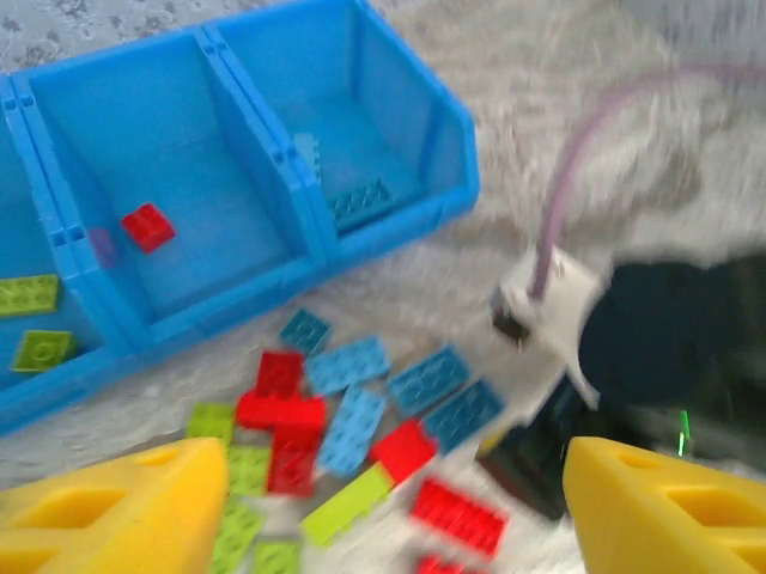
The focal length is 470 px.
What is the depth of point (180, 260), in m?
0.421
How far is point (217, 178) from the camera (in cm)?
46.5
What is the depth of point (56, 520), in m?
0.067
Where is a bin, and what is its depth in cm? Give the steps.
Pixel: (383, 238)
Edges: (126, 45), (255, 316)
Apparent span = sqrt((255 - 126)^2 + (316 - 45)^2) = 300 px
True span: about 25.0 cm
Distance = focal length * true span / apparent span = 470 * 25.0 / 300 = 39.2 cm
